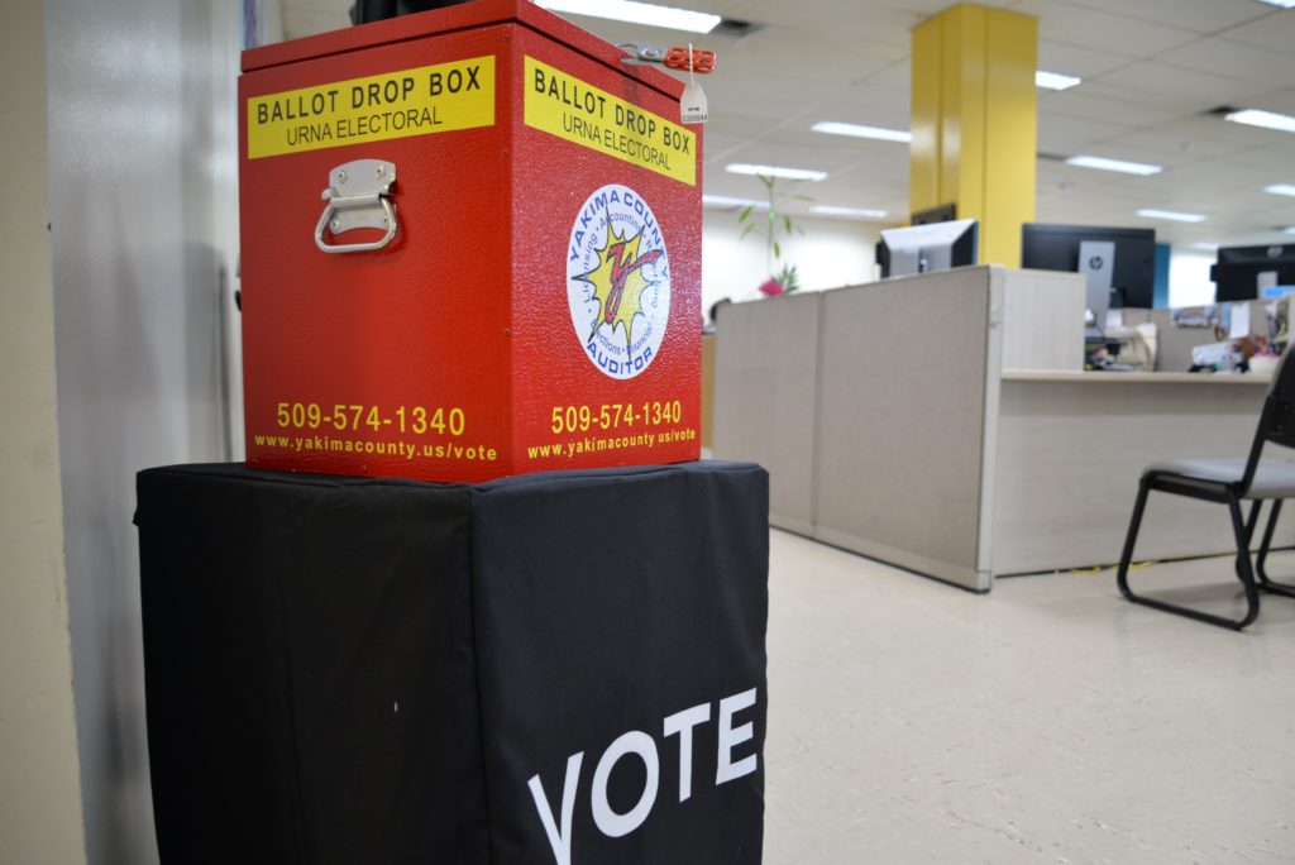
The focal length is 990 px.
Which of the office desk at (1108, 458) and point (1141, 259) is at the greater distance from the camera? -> Point (1141, 259).
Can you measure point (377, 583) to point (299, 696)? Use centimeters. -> 15.6 cm.
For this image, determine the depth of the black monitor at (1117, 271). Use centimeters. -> 412.9 cm.
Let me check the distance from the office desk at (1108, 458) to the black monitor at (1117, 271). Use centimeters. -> 99.7 cm.
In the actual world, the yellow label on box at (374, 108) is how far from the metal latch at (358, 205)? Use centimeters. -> 9.7 cm.
